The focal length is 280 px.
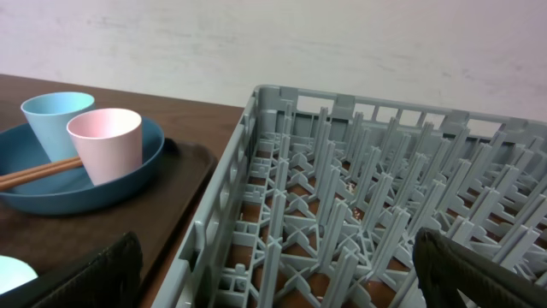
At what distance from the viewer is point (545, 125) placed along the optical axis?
421 mm

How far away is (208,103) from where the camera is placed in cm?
61.7

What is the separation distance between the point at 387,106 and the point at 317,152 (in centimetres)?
13.7

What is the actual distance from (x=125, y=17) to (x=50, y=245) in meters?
0.461

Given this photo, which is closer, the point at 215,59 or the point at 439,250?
the point at 439,250

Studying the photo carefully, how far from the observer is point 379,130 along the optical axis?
0.426 metres

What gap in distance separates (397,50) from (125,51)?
549 millimetres

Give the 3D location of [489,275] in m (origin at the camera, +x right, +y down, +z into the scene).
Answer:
(0.051, 0.028, 0.064)

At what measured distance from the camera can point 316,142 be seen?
1.455ft

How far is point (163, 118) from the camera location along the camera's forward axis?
0.533 m

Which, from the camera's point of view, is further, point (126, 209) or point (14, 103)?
point (14, 103)

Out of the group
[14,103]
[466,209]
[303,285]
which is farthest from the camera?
[14,103]

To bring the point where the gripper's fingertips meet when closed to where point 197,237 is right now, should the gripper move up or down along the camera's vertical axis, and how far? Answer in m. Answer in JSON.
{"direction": "down", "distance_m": 0.023}

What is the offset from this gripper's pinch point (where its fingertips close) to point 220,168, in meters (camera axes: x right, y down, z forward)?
(-0.045, -0.021, 0.151)

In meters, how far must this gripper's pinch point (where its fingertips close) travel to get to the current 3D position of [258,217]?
0.238

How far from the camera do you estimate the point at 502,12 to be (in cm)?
47.1

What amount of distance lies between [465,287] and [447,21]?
0.563 m

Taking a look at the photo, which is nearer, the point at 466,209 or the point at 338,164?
the point at 466,209

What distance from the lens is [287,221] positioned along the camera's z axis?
1.027 ft

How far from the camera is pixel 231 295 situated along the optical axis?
0.764 feet

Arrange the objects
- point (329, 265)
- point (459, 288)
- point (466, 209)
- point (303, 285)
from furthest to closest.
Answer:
point (466, 209) → point (329, 265) → point (303, 285) → point (459, 288)

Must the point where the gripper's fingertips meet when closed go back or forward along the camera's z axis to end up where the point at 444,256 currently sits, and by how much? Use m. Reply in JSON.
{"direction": "back", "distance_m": 0.019}

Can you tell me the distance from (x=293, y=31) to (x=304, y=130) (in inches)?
8.00

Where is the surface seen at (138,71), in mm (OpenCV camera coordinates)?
(-288, -177, 600)

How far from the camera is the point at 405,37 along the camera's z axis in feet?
1.659

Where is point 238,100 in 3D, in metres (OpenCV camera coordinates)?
(-0.070, -0.114, 0.606)

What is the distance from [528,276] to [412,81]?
0.372 metres
